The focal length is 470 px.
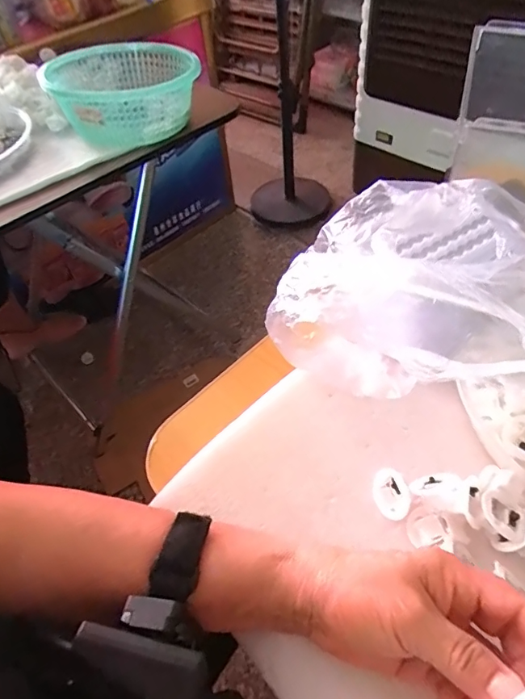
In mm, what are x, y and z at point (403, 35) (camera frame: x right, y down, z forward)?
(354, -791, 1171)

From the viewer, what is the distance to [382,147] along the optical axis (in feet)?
4.404

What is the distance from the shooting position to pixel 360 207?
14.90 inches

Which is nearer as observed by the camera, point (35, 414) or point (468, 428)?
point (468, 428)

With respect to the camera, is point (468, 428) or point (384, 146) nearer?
point (468, 428)

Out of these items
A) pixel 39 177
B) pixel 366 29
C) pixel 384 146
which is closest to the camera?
pixel 39 177

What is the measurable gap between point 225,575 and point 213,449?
0.106 metres

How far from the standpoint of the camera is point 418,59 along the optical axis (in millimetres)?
1212

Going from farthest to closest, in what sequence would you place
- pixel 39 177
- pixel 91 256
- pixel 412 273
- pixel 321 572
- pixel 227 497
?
pixel 91 256 > pixel 39 177 > pixel 227 497 > pixel 412 273 > pixel 321 572

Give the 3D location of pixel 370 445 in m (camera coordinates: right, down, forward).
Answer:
(0.083, 0.075, 0.360)

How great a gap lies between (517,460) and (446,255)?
15.1cm

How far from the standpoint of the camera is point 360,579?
0.812 feet

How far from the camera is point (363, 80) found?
125.9cm

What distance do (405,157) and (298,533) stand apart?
129.2 centimetres

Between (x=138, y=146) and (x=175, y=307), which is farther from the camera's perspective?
(x=175, y=307)

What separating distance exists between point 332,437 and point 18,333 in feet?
3.357

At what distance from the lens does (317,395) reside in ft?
1.245

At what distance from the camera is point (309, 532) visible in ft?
1.053

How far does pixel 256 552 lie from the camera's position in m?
0.270

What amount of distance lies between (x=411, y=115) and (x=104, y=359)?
1.139 m

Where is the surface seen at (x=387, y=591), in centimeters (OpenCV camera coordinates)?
(6.5, 12.5, 24.2)

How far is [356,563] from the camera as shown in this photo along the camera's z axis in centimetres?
25.6

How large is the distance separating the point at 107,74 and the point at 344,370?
2.441 feet
